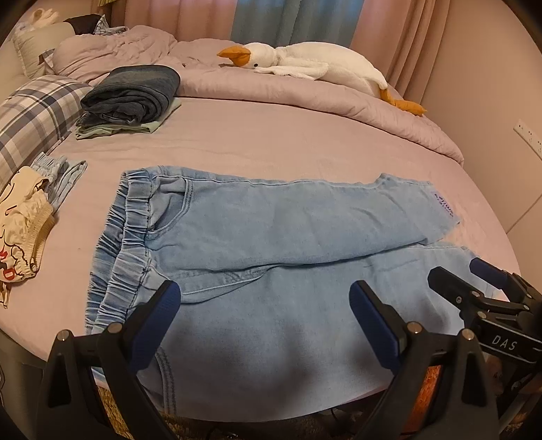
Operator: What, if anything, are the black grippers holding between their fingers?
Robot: The grippers are open and are not holding anything between their fingers.
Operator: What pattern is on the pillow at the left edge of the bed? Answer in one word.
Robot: Plaid
Operator: Distance of the pale green garment at column 143, row 128 from camera < 0.2 m?
Robot: no
Operator: does the camera sit more than 0.2 m from the bed at column 267, row 148
Robot: yes
Operator: The elastic waistband at column 127, row 239 is how far from the camera? Measure in m.
Robot: ~0.190 m
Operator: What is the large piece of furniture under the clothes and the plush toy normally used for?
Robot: It is normally used for sleeping or resting on.
